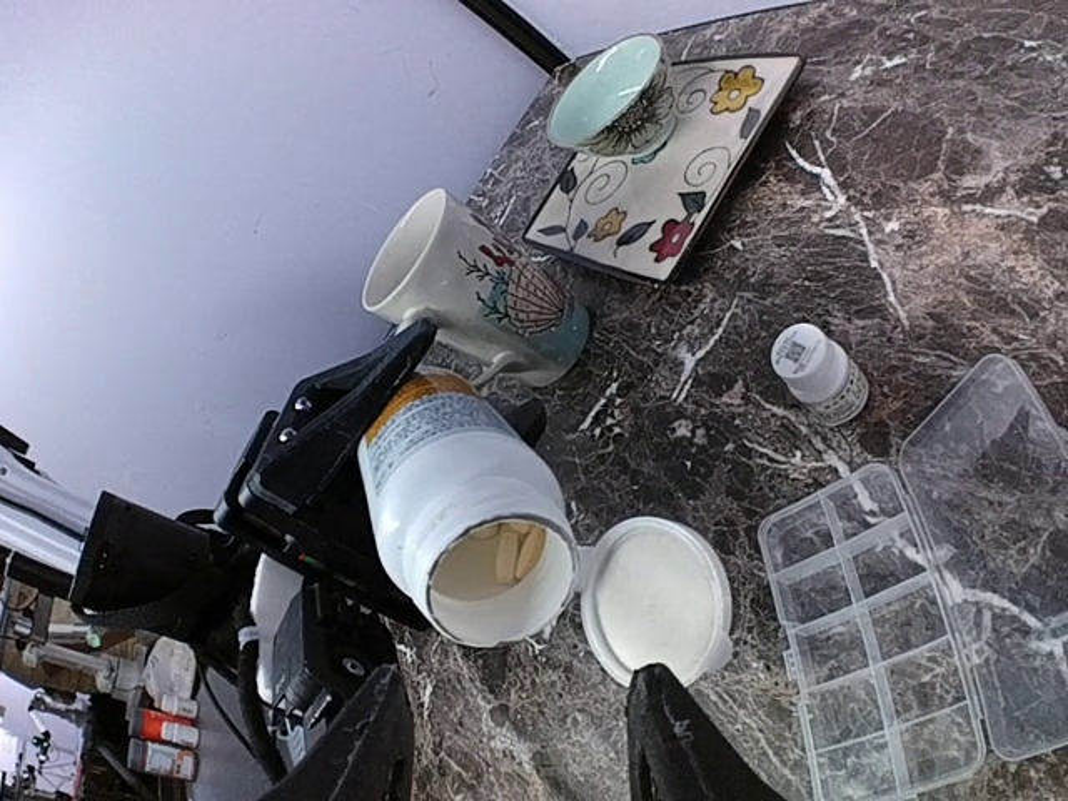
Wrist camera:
Q1. Before I do anything, I need to know how wide the white labelled pill bottle near (446, 468) is.
1: 32 mm
2: 47 mm
A1. 2

Q2. Depth-wise, which is further back, the small white-capped bottle near (825, 379) or the white labelled pill bottle near (446, 468)?
1: the white labelled pill bottle
2: the small white-capped bottle
A2. 2

Q3. Based on this photo, what's the distance between the floral tray near (624, 216) and the small white-capped bottle near (825, 379)?
1: 465 mm
2: 877 mm
3: 247 mm
4: 1654 mm
A3. 3

